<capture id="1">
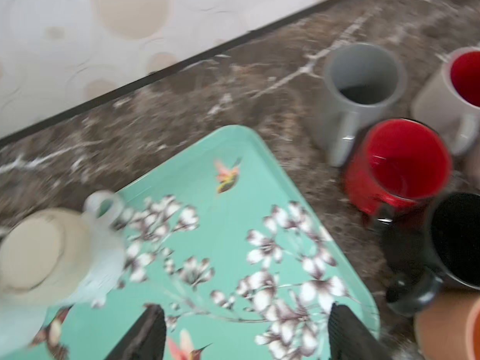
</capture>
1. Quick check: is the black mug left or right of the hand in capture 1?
right
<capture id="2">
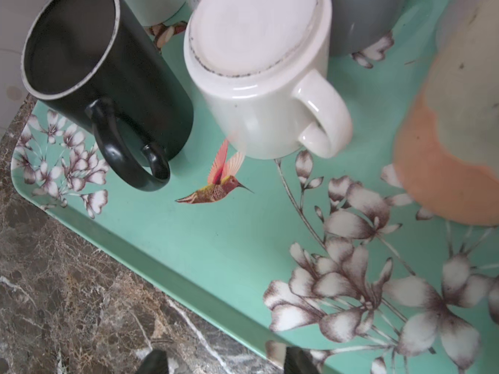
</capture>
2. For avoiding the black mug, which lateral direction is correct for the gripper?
right
